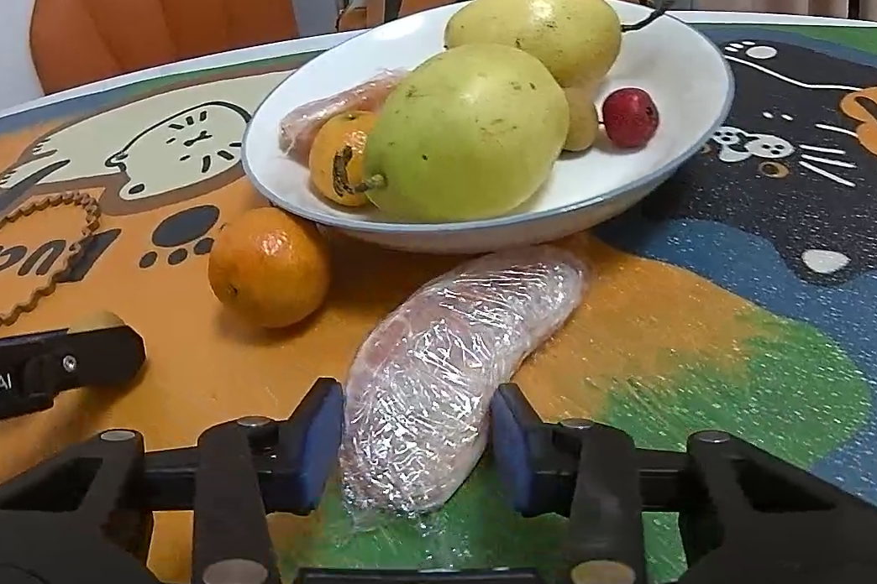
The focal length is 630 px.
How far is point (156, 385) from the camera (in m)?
0.21
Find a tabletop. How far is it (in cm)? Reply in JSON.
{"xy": [695, 328], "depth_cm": 18.0}
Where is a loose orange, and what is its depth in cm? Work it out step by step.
Pixel: (268, 267)
Opposite edges: (214, 244), (326, 296)
Size in the image = √((326 − 214)² + (296 − 244)²) = 123 px
Actual size ≈ 4.2 cm
Distance = focal length × actual size / size in the image = 630 × 4.2 / 123 = 21.5 cm
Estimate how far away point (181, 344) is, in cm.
22.6
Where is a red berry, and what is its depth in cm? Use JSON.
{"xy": [629, 118], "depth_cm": 23.7}
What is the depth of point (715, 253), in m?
0.20
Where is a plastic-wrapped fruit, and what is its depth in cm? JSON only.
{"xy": [460, 353], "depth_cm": 15.1}
